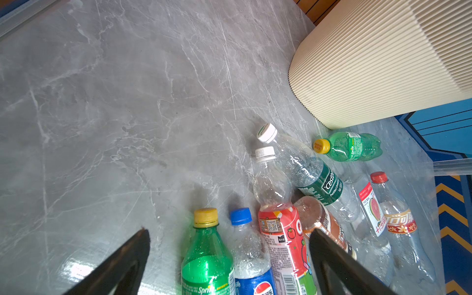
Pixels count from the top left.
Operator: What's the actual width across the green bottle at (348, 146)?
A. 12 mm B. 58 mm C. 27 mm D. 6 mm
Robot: B. 58 mm
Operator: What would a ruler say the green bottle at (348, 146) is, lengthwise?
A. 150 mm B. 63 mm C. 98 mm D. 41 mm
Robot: A. 150 mm
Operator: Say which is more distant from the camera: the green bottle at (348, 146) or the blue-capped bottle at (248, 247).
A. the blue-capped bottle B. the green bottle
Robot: B. the green bottle
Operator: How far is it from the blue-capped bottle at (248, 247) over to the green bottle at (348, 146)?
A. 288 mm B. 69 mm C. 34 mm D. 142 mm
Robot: A. 288 mm
